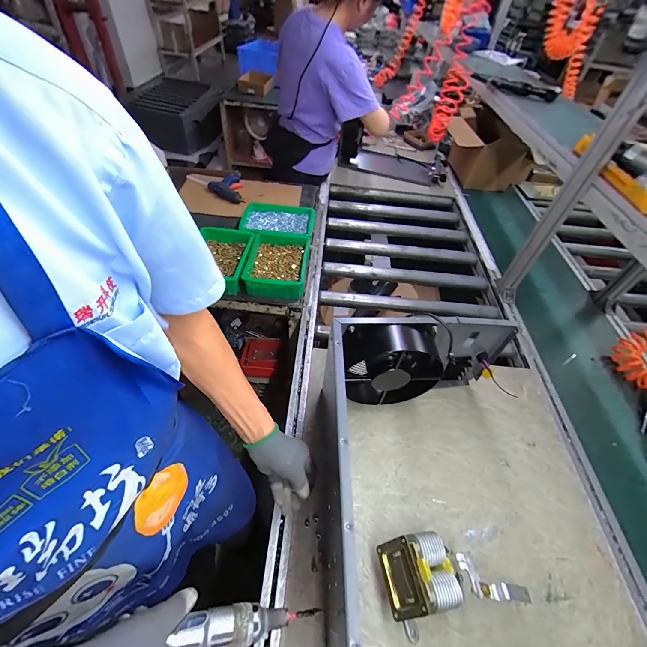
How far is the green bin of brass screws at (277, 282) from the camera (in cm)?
101.2
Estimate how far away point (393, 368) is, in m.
0.627
